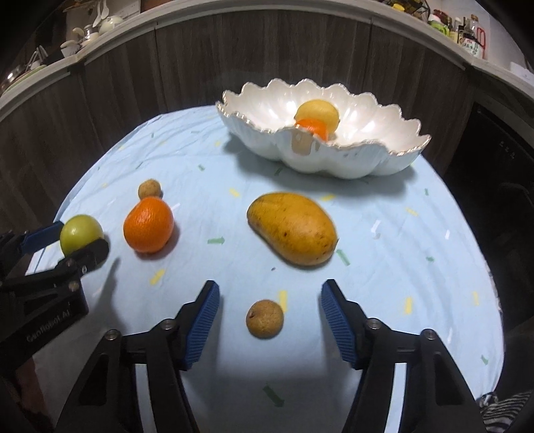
Prompt: Camera distance of the white scalloped bowl in cm? Leave out the unit.
Response: 15.5

Prompt: Give your best guess for how wide the small brown fruit near <264, 319> is. [cm] Leave out the unit.
Response: 2.2

Prompt: Straight-line distance, the blue cloth near <384, 206> to the mango near <292, 229> in cm? Leave out the unit.
Response: 11.9

Prompt: What is the distance between the yellow fruit near <319, 111> and the white scalloped bowl near <367, 160>, measured point to point in cm? Leave out the unit.
Response: 12.7

